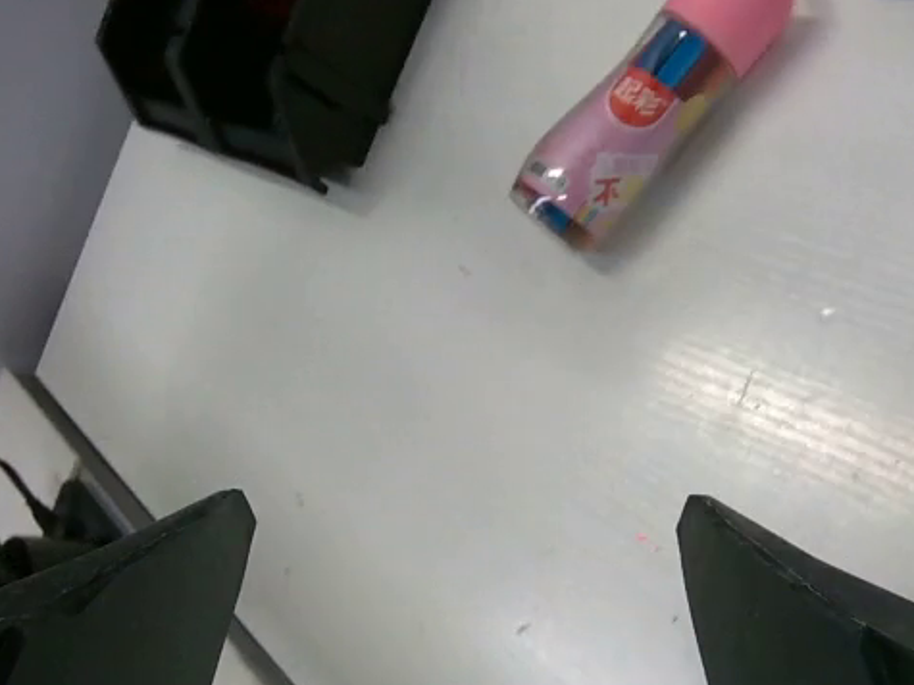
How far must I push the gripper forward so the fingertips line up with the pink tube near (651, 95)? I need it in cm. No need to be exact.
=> 20 centimeters
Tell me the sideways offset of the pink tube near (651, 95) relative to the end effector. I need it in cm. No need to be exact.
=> 7 centimeters right
